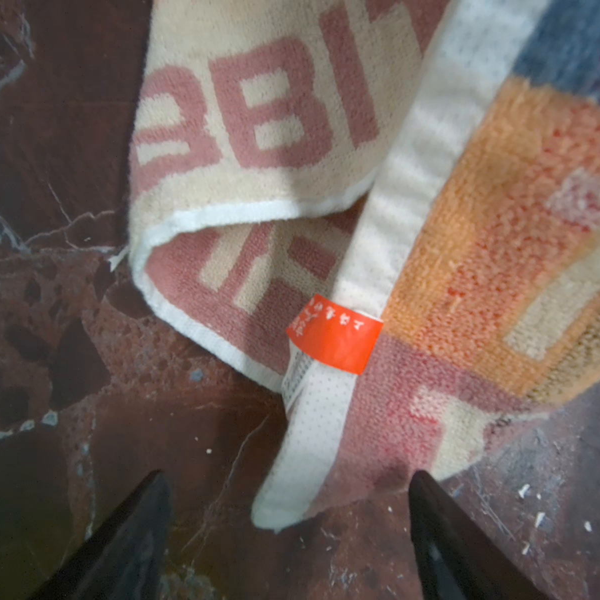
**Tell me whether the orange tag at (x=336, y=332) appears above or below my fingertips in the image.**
above

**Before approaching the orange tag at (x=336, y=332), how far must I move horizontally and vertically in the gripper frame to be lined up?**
0.012 meters to the right, then 0.042 meters up

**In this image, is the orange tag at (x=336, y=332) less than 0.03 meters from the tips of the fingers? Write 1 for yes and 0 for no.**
0

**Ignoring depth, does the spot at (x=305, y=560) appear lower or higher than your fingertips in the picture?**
lower

